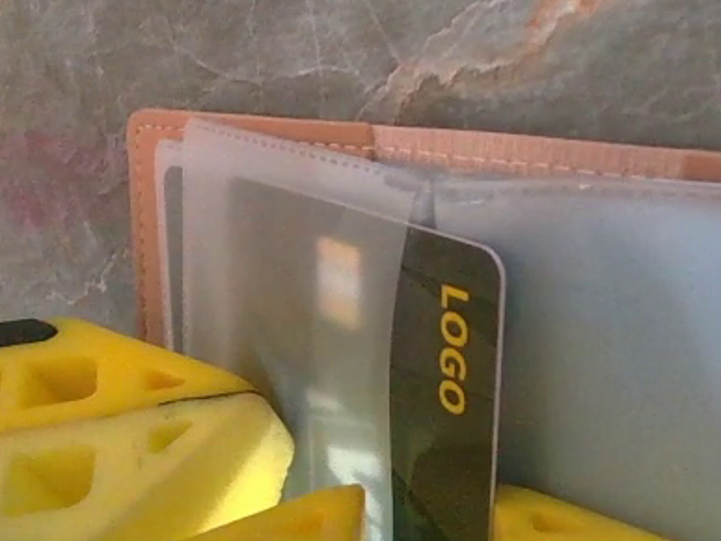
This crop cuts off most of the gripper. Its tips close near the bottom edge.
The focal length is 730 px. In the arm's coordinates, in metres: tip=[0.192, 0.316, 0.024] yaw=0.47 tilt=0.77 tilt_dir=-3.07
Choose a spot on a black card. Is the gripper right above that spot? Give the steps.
Black card: pixel (448, 346)
Where the gripper would land: (429, 520)
Offset right in the picture ≈ 0.004 m
Offset up in the picture ≈ 0.025 m
Picture right, in the arm's axes = (cos(yaw), sin(yaw)) = (cos(0.47), sin(0.47)) = (0.892, 0.453)
Picture up, in the arm's axes = (-sin(yaw), cos(yaw)) = (-0.453, 0.892)
Move = offset right × picture right + offset up × picture up = 0.004 × (0.892, 0.453) + 0.025 × (-0.453, 0.892) = (-0.008, 0.024) m
Target = tip + move = (0.192, 0.316) + (-0.008, 0.024) = (0.184, 0.340) m
Distance to move = √((-0.008)² + 0.024²) = 0.025 m
Lined up (within 0.02 m)? 0.025 ≥ 0.02, so no
